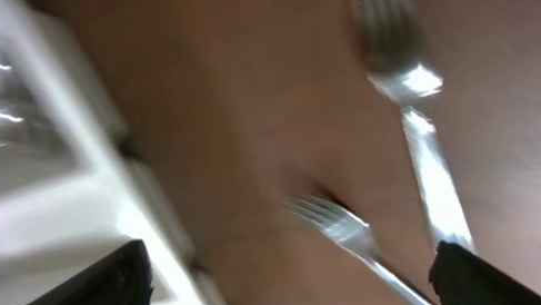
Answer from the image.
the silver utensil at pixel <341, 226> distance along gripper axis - 0.122 m.
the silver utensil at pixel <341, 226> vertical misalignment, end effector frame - Down by 0.091 m.
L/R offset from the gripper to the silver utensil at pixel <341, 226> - Right by 0.034 m.
